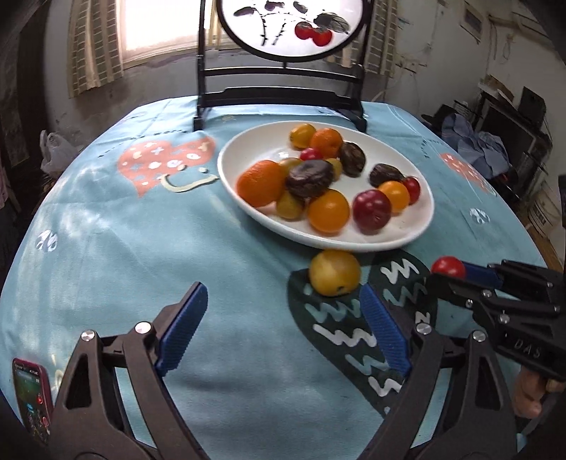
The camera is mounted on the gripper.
How wide is the wrinkled dark-brown fruit seen at (309, 179), so I know how far to open the claw (millimeters)? A rough figure will do. Answer in a sentence. Answer: I'd estimate 40mm.
Next: the red tomato seen at (372, 205) or the dark brown fruit seen at (382, 173), which is closer to the camera? Answer in a sentence. Answer: The closer one is the red tomato.
I want the one farther from the camera, the white oval plate or the wrinkled dark-brown fruit seen at (309, 179). Tell me briefly. Answer: Farther: the white oval plate
